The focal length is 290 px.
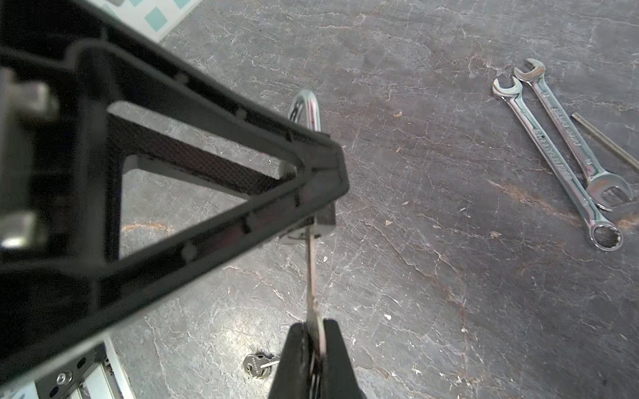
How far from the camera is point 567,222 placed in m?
0.242

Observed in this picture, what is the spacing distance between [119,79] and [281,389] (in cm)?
7.4

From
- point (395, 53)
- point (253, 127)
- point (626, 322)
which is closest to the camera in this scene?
point (253, 127)

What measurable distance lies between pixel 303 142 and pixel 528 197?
9.97 inches

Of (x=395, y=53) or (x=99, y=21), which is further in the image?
(x=395, y=53)

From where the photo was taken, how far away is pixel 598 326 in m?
0.219

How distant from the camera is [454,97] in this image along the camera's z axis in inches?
11.71

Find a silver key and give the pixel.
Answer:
(312,274)

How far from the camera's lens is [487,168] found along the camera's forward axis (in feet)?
0.884

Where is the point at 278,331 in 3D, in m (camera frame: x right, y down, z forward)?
(-0.038, 0.111, 0.272)

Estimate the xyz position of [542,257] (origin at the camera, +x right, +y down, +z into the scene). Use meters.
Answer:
(0.179, 0.043, 0.240)

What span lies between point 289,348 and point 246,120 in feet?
0.194

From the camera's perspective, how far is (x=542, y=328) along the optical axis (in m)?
0.227

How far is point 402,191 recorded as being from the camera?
0.926 feet

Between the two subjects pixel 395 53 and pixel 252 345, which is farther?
pixel 395 53

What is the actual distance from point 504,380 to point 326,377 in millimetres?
219

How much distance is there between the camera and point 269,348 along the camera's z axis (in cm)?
26.9

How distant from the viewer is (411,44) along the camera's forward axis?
0.330 m

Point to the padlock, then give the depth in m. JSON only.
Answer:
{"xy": [324, 221], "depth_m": 0.089}
